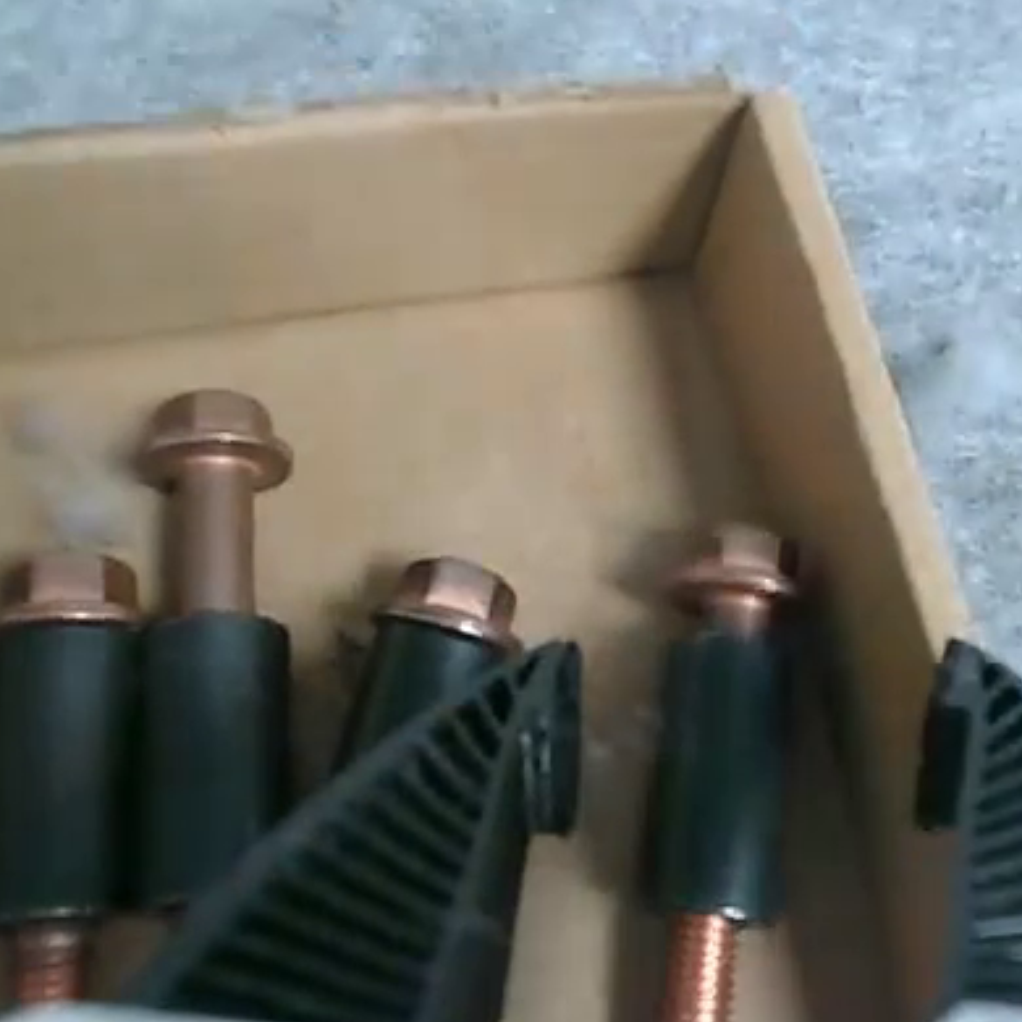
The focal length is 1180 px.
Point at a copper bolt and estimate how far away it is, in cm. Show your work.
Position in the image: (210, 452)
Edges: (177, 612), (232, 391)
Size in the image = √((232 − 177)² + (612 − 391)²) = 228 px
True size ≈ 3.2 cm
Distance from the camera = focal length × true size ÷ size in the image = 1180 × 3.2 ÷ 228 = 16.6 cm
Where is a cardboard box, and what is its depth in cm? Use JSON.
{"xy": [554, 334], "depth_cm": 19.5}
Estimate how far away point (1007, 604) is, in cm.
18.5
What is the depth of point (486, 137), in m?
0.165
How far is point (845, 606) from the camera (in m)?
0.162
